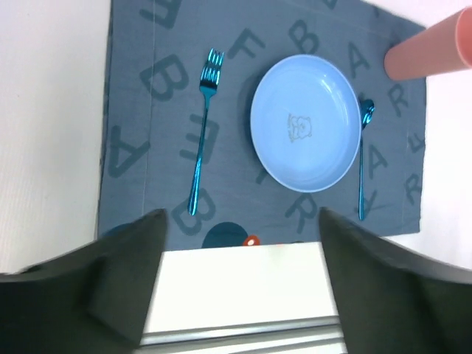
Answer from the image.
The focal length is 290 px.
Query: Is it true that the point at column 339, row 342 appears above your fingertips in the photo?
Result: No.
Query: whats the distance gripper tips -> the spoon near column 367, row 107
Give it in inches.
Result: It measures 16.3 in.
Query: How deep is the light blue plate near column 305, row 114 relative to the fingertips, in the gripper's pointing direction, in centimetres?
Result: The light blue plate near column 305, row 114 is 28.1 cm ahead.
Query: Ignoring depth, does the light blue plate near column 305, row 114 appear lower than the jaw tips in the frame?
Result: No.
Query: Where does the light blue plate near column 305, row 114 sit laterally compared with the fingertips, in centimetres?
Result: Close to 9.8 cm right.
